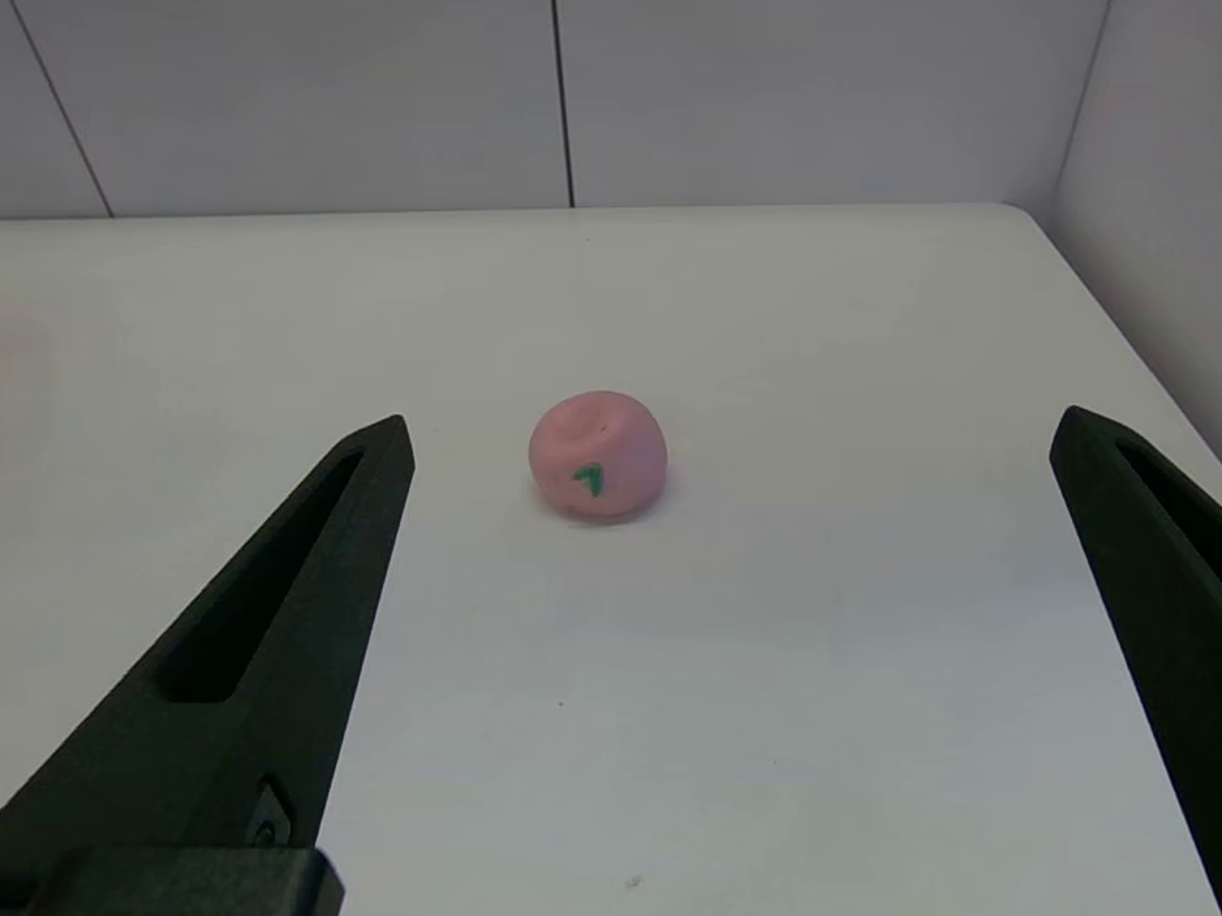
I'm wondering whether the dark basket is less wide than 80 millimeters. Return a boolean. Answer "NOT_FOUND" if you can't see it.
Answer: NOT_FOUND
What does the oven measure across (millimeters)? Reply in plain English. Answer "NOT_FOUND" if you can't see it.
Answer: NOT_FOUND
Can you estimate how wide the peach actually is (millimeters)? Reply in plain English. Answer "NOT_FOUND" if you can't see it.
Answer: Maybe 60 millimeters.
